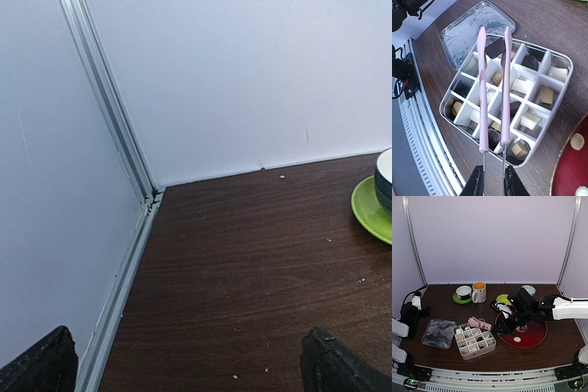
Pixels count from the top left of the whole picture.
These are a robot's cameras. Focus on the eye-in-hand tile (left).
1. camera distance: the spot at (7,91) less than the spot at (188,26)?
yes
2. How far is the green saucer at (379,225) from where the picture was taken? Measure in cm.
~26.4 centimeters
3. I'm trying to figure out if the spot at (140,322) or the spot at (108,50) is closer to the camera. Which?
the spot at (140,322)
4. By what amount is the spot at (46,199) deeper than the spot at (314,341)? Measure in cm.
~19.1 centimeters
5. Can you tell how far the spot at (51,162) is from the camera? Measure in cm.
~29.1 centimeters
